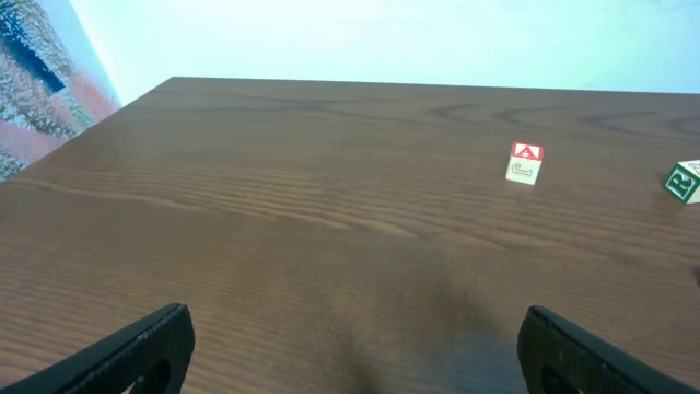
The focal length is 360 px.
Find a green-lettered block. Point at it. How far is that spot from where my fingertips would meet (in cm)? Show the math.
Where the fingertips would meet: pixel (348, 323), depth ≈ 9.5 cm
Green-lettered block: pixel (683, 180), depth ≈ 33.3 cm
Ahead = object depth − fingertip depth = 33.3 − 9.5 = 23.8 cm
Right of the fingertips ≈ 31.4 cm
Down from the fingertips ≈ -5.0 cm
Total distance = √(ahead² + right² + down²) = √(23.8² + 31.4² + (-5.0)²) = 39.7 cm
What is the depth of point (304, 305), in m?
0.276
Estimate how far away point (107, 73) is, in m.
0.793
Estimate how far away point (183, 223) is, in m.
0.359
